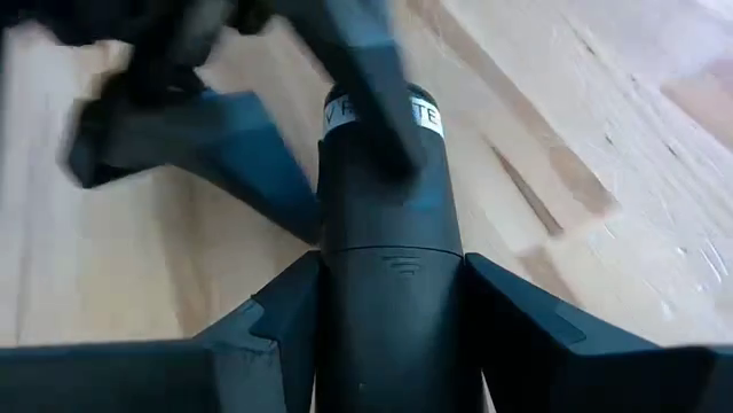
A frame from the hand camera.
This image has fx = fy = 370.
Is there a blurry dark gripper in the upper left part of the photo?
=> Yes, there is.
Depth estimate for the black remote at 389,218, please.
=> ~9.5 centimeters
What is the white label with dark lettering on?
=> The white label is on the far end of the long black object held in the jaws.
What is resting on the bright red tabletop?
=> The tabletop isn't bright red; it is pale wood, and the long black object is over it.
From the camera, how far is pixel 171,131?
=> ~13.0 centimeters
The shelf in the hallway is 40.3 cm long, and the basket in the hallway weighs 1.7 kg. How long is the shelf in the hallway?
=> The shelf in the hallway is 40.3 cm long.
